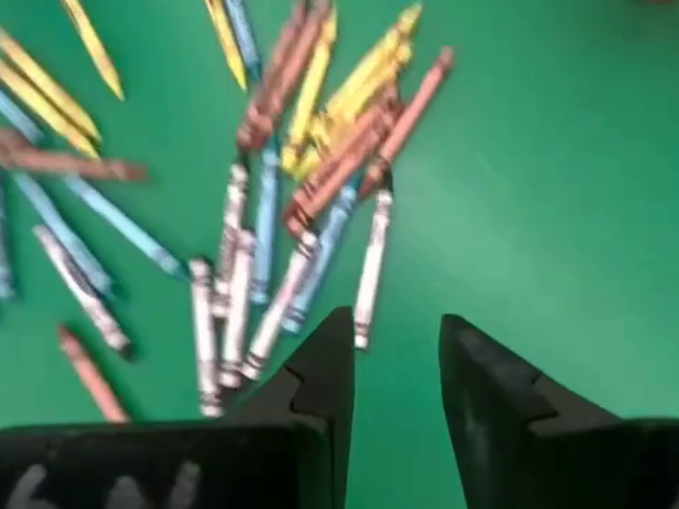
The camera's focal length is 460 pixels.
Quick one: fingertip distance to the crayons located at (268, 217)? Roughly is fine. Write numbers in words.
Six inches
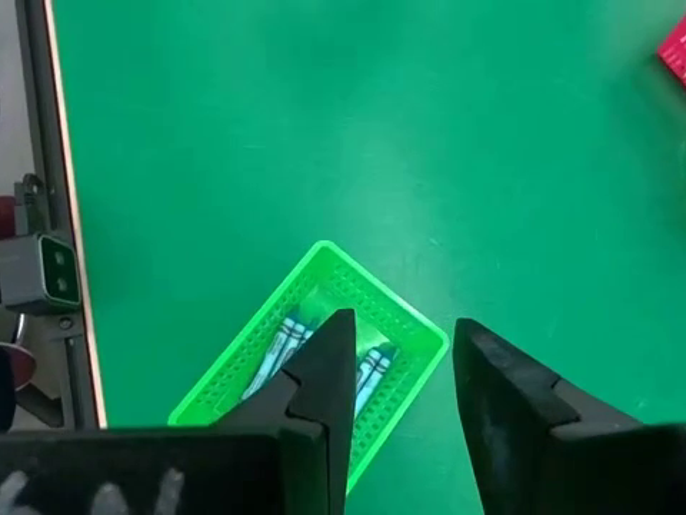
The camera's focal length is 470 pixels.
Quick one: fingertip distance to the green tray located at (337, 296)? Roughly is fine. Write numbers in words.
Ten inches
